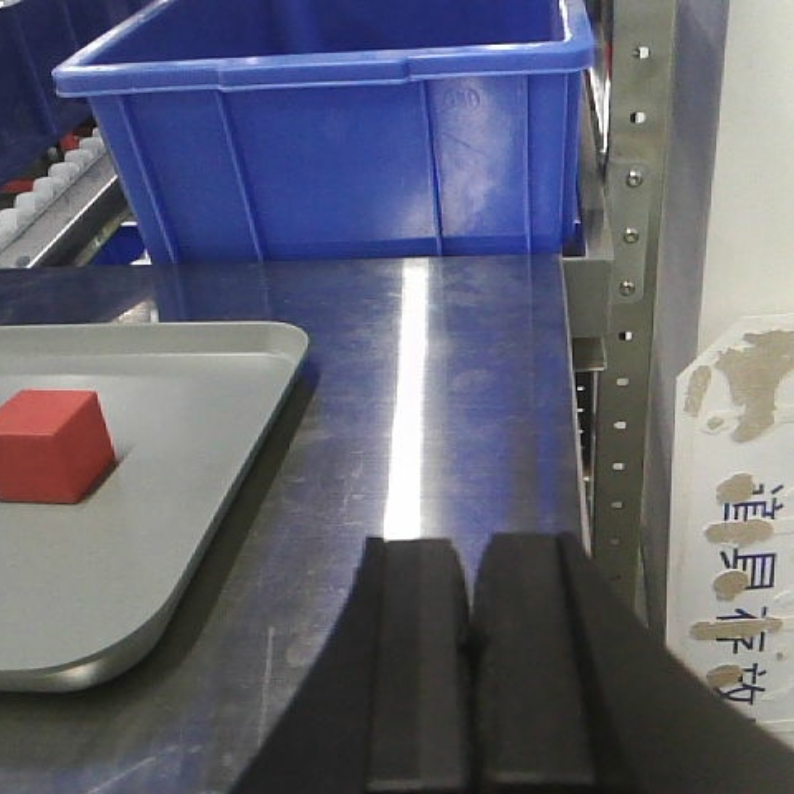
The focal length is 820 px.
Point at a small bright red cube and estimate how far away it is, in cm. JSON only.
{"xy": [45, 444], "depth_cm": 33.2}
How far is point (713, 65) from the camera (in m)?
0.720
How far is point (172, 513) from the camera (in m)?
0.342
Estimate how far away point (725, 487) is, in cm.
90.6
